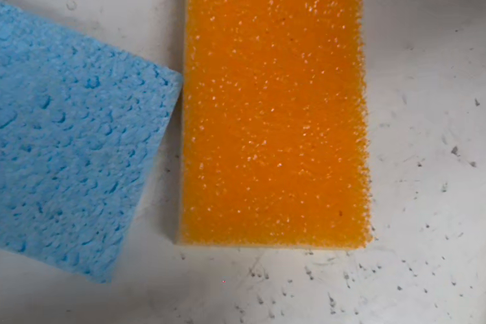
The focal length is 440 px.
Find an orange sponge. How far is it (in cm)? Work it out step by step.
Location: (273, 82)
Opposite edges: (184, 81), (364, 85)
Span in pixels = sqrt((364 - 184)^2 + (85 - 81)^2) = 180 px
Physical span: about 7.0 cm
Depth = focal length * physical span / span in pixels = 440 * 7.0 / 180 = 17.1 cm
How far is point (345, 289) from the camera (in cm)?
17.3
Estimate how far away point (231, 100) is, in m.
0.16
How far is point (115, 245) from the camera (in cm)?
14.7
